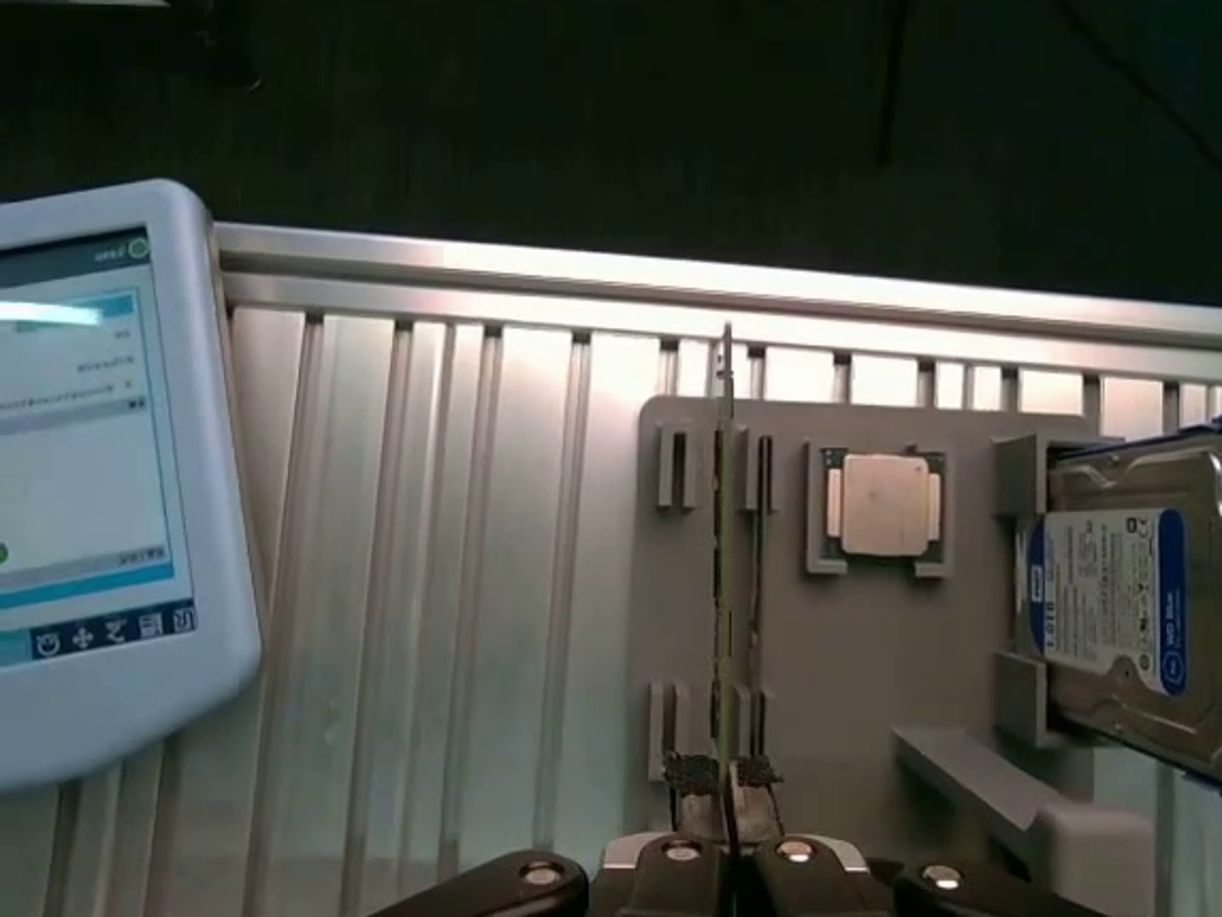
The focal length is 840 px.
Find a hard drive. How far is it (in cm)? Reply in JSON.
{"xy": [1163, 598], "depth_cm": 26.4}
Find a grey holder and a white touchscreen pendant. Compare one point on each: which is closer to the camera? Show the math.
Grey holder: at (854, 660), depth ≈ 36.3 cm
White touchscreen pendant: at (107, 491), depth ≈ 32.5 cm
Compare the depths: 32.5 < 36.3
Answer: white touchscreen pendant
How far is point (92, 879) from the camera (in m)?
0.344
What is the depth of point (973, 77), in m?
1.299
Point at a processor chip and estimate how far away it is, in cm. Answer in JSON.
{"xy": [886, 508], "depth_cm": 35.7}
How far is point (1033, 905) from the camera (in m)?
0.093
